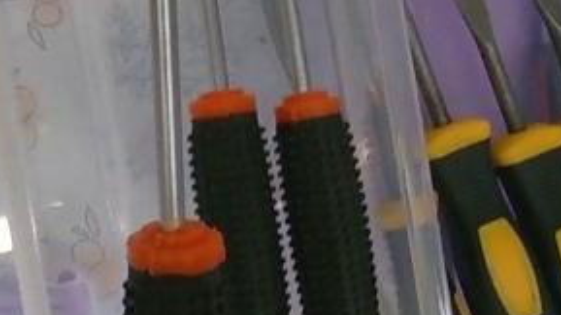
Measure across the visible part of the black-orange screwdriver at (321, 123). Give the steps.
True size ~ 1.1 cm
Edges: (277, 130), (346, 120)
Apparent size = sqrt((346 - 277)**2 + (130 - 120)**2) = 70 px
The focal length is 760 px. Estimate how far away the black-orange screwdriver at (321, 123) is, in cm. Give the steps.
Distance = focal length * true size / apparent size = 760 * 1.1 / 70 = 11.9 cm
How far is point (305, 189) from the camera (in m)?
0.122
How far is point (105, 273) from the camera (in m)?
0.237
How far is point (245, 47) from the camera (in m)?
0.240
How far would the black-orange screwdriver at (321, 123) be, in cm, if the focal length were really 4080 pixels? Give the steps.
Distance = focal length * true size / apparent size = 4080 * 1.1 / 70 = 64.1 cm
